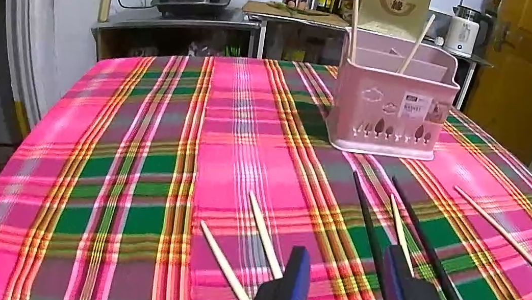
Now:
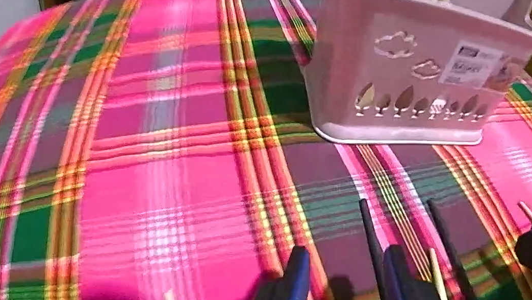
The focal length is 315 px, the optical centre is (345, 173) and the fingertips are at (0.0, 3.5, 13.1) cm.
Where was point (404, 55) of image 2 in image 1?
[377, 100]
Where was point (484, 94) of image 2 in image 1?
[427, 125]
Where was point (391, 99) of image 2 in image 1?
[372, 126]
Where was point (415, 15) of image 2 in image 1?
[383, 79]
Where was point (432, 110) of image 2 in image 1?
[396, 134]
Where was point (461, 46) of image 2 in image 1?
[407, 95]
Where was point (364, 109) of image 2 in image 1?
[357, 131]
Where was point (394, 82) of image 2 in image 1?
[373, 116]
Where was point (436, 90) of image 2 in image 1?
[397, 121]
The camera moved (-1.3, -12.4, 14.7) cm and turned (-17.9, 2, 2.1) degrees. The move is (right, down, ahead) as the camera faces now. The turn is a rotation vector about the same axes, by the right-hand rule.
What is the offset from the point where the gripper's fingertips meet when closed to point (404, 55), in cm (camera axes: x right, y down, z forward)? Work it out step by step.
In image 1: (377, 100)
Lens distortion: too large to triangulate
Depth ≈ 17.0 cm
Right of the camera ≈ 3.4 cm
Down from the camera ≈ -6.8 cm
From the fingertips = (right, down, depth) - fingertips = (3.4, -6.8, 17.0) - (0.0, 3.5, 13.1) = (3.4, -10.3, 3.9) cm
Would the fingertips close on that exact spot? no
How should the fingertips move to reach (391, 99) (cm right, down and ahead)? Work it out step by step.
In image 1: (372, 126)
Lens distortion: small
With the camera's turn undone = (372, 126) rotated by (17.9, -2, -2.1) degrees = (359, 16)
Parallax in y = 16 - 99 = -83 px
Pixels from centre = 16 - 173 = -157 px
Depth = (focal length * move down - pixels from centre * move ahead) / parallax = (315 * (-12.4) - (-157) * 14.7) / (-83) = (-3906 - (-2307.9)) / (-83) = -1598.1 / (-83) = 19.3 cm
Right of the camera ≈ 3.0 cm
Down from the camera ≈ -4.7 cm
From the fingertips = (right, down, depth) - fingertips = (3.0, -4.7, 19.3) - (0.0, 3.5, 13.1) = (3.0, -8.2, 6.2) cm
Would the fingertips close on that exact spot? no
